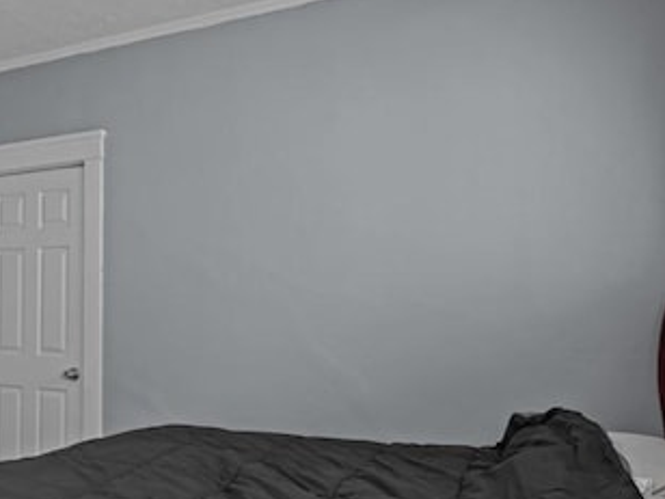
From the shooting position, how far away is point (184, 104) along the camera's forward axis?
3.32m

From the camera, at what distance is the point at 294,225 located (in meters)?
3.09

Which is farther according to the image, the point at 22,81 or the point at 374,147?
the point at 22,81

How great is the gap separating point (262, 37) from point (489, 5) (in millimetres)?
955

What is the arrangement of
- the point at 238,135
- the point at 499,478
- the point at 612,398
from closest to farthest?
the point at 499,478, the point at 612,398, the point at 238,135

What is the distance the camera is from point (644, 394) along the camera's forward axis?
103 inches

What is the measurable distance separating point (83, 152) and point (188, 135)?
1.96ft

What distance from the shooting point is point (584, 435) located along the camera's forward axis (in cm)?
183

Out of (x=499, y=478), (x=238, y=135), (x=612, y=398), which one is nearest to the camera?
(x=499, y=478)

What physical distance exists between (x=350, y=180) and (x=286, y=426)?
108cm

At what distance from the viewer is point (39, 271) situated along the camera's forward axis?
3.54 m

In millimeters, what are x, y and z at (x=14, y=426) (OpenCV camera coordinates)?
(-1679, 931, 3513)

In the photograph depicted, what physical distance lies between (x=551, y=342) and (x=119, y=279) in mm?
1953

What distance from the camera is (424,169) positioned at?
2926 mm

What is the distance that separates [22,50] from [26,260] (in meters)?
1.07

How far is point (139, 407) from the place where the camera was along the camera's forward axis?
10.7ft

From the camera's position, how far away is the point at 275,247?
3117 millimetres

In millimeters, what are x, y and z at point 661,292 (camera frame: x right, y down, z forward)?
(1114, 157, 2618)

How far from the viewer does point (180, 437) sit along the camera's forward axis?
2.22 meters

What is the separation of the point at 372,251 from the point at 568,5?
1.14m

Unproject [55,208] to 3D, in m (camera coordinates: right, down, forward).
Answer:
(-1.44, -0.21, 3.55)

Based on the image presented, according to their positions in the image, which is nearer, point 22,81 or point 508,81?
point 508,81

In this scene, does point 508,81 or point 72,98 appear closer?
point 508,81
